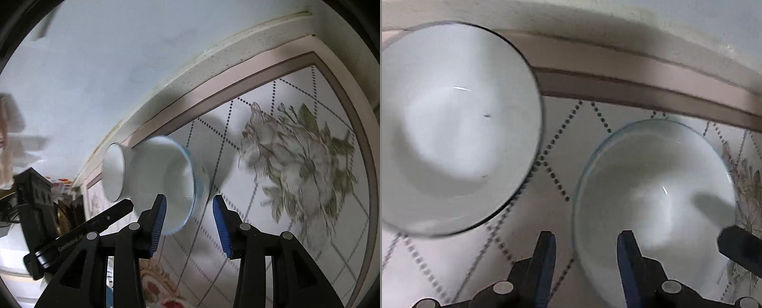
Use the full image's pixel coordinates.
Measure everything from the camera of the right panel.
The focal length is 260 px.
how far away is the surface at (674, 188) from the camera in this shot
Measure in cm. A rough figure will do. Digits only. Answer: 20
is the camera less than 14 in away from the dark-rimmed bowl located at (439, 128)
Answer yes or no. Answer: yes
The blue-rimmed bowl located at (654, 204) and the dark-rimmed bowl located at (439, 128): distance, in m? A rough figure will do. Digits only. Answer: 0.17
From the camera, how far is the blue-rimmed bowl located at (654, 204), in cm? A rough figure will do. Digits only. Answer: 19
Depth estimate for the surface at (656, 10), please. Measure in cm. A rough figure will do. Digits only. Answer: 19
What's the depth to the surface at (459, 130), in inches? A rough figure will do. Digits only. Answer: 7
